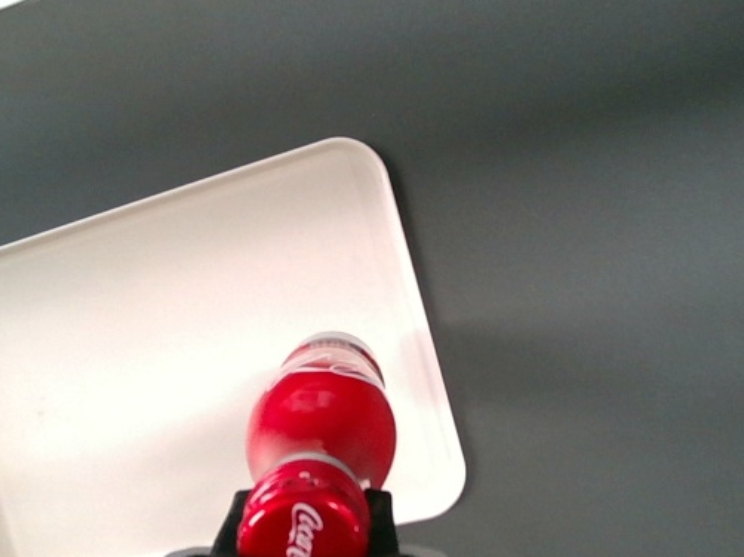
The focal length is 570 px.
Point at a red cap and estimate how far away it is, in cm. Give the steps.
Location: (307, 522)
Edges: (244, 515), (367, 549)
Size in pixels = sqrt((367 - 244)^2 + (549 - 515)^2) = 128 px
Actual size ≈ 2.7 cm
Distance from the camera = focal length * actual size / size in pixels = 570 * 2.7 / 128 = 12.0 cm
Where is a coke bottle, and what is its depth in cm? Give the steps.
Location: (320, 436)
Edges: (246, 451), (381, 485)
Size in pixels = sqrt((381 - 246)^2 + (485 - 451)^2) = 139 px
Actual size ≈ 4.2 cm
Distance from the camera = focal length * actual size / size in pixels = 570 * 4.2 / 139 = 17.2 cm
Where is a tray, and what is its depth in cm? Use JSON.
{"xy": [105, 347], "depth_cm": 41.7}
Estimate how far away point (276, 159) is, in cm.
38.6
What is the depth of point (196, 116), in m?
0.40
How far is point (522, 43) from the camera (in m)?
0.36
